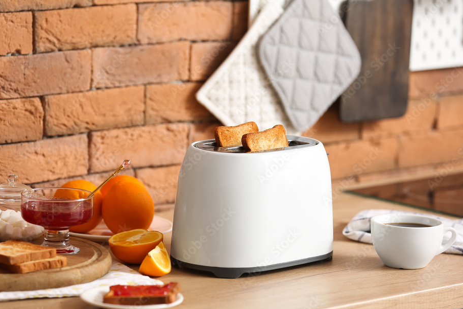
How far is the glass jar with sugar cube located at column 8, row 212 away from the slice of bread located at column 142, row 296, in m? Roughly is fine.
About 0.3 m, straight-line.
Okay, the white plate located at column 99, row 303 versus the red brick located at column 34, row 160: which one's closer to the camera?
Looks like the white plate.
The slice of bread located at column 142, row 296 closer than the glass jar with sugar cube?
Yes
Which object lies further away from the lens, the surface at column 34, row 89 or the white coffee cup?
I'd go with the surface at column 34, row 89.
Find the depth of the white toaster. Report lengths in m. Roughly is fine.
Looks like 1.4 m.
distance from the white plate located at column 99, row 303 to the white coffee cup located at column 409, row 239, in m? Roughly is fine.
About 0.5 m, straight-line.
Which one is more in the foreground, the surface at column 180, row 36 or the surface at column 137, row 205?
The surface at column 137, row 205, it seems.
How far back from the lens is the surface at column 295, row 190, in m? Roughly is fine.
1.4 m.
